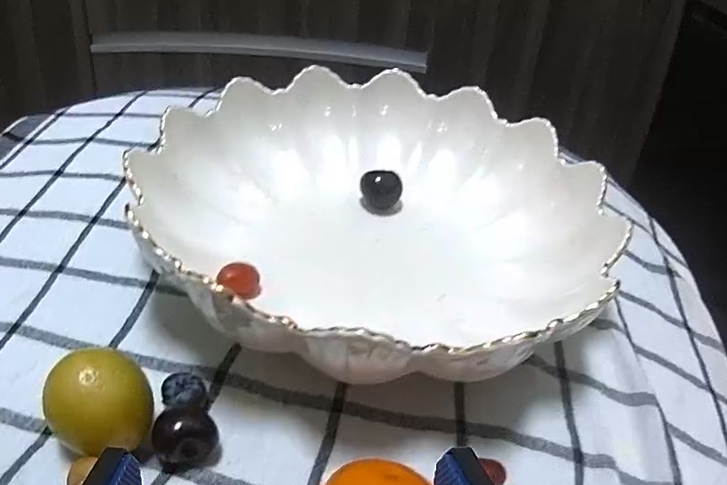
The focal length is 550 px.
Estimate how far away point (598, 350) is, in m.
0.27
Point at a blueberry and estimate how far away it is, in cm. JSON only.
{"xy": [182, 386], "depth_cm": 24.4}
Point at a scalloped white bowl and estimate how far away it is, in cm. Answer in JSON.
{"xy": [499, 249], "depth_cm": 32.9}
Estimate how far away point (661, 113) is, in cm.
70.4
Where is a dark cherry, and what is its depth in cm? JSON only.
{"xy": [182, 434], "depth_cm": 21.7}
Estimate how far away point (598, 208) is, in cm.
28.2
